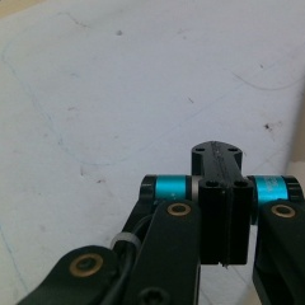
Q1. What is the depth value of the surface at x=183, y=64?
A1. 8.7 in.

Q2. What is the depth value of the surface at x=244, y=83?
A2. 8.0 in.

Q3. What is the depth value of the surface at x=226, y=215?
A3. 2.7 in.

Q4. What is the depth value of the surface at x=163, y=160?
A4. 7.0 in.

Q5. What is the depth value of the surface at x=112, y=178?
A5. 6.9 in.

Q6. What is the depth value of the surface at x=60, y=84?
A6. 8.9 in.

